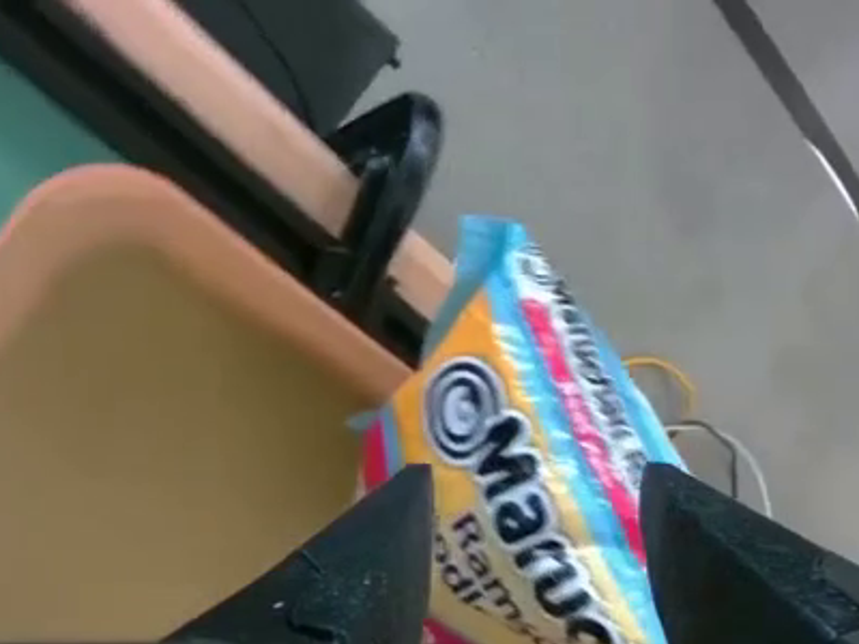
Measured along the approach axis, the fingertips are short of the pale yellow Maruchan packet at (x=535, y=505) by 4.3 centimetres.
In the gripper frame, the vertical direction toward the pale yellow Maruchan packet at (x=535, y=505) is down.
